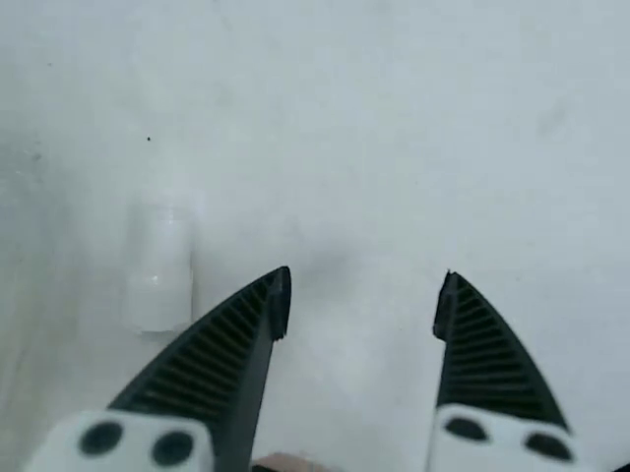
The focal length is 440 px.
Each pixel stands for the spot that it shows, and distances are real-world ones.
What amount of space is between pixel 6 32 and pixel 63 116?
37 mm

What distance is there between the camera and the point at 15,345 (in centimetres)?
18.2

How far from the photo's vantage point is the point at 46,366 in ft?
0.618

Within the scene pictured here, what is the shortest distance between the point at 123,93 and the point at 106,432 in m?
0.139

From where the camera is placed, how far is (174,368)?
0.304 feet

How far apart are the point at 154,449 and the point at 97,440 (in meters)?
0.011

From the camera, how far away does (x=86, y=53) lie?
171 mm

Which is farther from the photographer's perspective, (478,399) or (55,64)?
(55,64)

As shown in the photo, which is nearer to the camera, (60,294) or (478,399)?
(478,399)

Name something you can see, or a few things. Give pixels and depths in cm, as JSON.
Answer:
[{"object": "small cylinder", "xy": [159, 281], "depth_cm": 17.8}]

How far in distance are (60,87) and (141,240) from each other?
6.7 cm

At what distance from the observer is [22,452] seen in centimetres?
18.2

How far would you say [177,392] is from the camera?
8.7 cm

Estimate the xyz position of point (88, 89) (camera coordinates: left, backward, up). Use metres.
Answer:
(0.092, -0.173, 0.057)

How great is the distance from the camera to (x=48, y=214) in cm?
17.9

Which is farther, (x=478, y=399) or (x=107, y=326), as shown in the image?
(x=107, y=326)

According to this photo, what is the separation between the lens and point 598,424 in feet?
0.707

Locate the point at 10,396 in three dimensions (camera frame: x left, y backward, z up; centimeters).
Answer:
(12.6, -17.8, -6.5)
